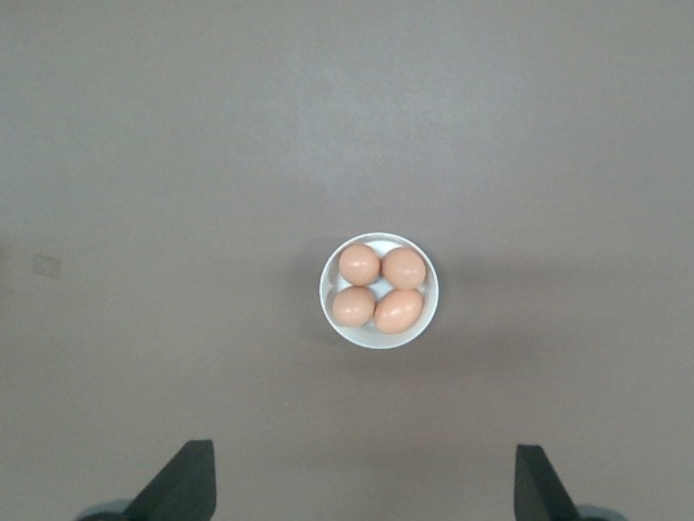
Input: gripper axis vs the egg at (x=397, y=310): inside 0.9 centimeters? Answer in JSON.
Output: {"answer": false}
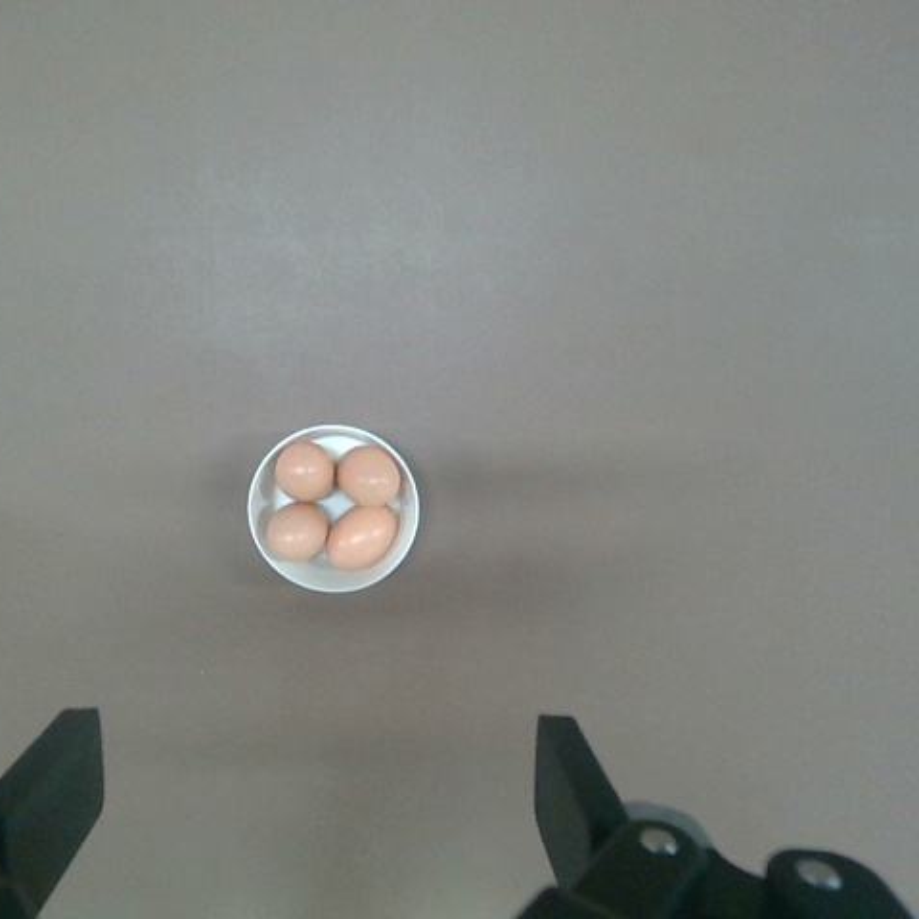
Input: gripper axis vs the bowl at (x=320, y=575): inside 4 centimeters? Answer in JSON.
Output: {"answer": false}
